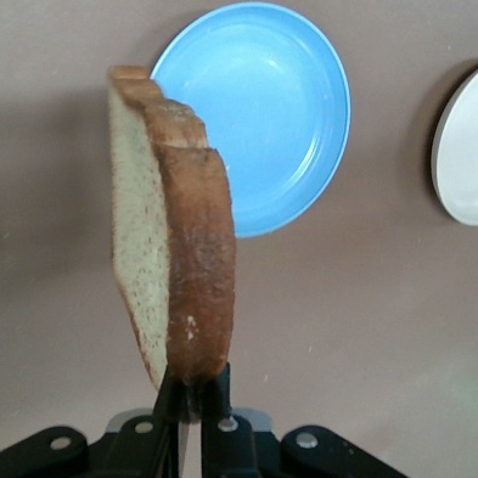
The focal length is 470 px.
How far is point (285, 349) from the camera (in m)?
0.540
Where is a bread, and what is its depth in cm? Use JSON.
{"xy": [172, 218], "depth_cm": 12.3}
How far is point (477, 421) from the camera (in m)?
0.773
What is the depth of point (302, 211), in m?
0.453
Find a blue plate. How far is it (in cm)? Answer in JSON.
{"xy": [256, 71], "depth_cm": 41.1}
